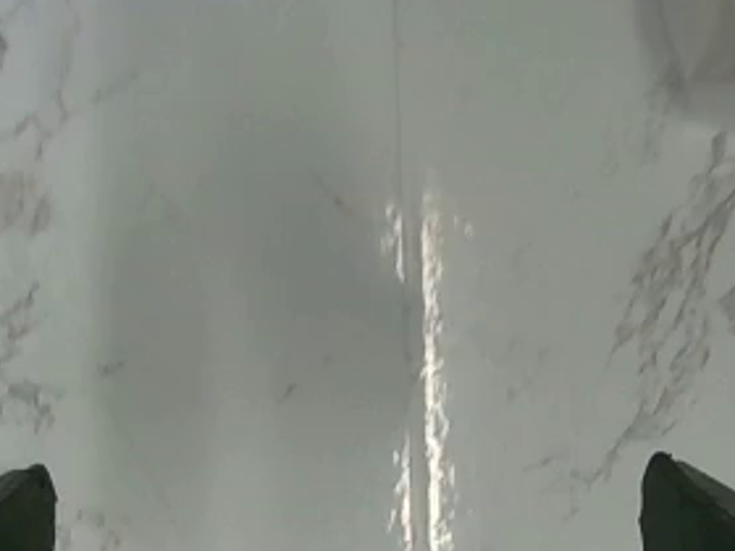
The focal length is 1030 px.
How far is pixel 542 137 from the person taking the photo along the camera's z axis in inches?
8.85

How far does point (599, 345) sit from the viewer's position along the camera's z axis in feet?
0.764

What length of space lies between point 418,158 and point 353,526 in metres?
0.082

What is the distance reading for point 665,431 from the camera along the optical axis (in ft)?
0.781

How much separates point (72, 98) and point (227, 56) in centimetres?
3.2

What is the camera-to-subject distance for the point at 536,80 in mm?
223

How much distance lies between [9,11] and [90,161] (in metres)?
0.032

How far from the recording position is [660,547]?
141mm

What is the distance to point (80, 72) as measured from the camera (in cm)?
20.7

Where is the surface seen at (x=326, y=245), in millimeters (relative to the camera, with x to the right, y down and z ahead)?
(-9, -6, 220)

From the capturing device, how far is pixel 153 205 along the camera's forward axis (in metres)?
0.213

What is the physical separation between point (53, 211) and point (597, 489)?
13.6 centimetres

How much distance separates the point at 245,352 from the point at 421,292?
4.0cm

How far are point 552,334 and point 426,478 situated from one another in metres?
0.043

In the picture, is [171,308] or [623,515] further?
[623,515]

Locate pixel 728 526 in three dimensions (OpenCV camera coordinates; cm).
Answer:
(4.2, 2.9, 11.8)

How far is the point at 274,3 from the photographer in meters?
0.212

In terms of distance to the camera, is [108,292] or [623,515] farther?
[623,515]

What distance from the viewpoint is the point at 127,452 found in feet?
0.715

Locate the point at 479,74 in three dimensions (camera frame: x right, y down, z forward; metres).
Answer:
(0.023, -0.042, 0.221)
